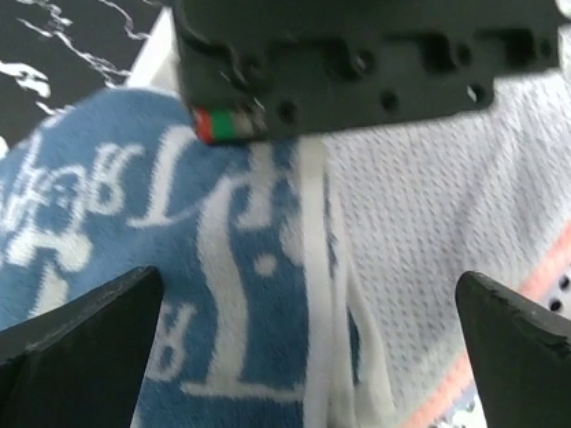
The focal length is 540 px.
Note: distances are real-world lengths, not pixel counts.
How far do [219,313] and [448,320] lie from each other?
10.2 cm

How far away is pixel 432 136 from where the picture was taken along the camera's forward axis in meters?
0.232

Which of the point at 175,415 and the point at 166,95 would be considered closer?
the point at 175,415

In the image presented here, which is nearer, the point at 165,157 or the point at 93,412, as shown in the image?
the point at 93,412

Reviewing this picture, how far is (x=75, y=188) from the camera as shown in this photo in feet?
0.604

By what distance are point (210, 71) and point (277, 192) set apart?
0.058 m

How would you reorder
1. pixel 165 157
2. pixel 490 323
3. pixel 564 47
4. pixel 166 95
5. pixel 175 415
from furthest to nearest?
1. pixel 564 47
2. pixel 166 95
3. pixel 165 157
4. pixel 175 415
5. pixel 490 323

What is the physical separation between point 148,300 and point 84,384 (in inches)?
1.51

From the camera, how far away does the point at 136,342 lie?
13.1 cm

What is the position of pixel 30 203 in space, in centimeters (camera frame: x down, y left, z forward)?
(-0.4, 8.9, 19.1)

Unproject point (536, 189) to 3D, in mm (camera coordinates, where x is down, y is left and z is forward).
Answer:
(-10, -104, 215)

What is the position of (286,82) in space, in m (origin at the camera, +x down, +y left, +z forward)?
(-0.023, 0.000, 0.093)

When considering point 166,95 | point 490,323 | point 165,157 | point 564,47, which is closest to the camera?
point 490,323

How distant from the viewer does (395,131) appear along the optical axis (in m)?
0.234

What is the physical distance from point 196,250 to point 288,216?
0.094 feet

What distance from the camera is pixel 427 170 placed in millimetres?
229

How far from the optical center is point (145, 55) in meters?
0.221

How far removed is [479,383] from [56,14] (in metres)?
0.329

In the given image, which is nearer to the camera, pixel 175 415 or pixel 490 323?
pixel 490 323

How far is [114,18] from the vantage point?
1.088 feet

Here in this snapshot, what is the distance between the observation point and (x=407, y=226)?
0.224m

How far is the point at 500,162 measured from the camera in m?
0.224

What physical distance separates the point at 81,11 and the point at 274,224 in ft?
0.867
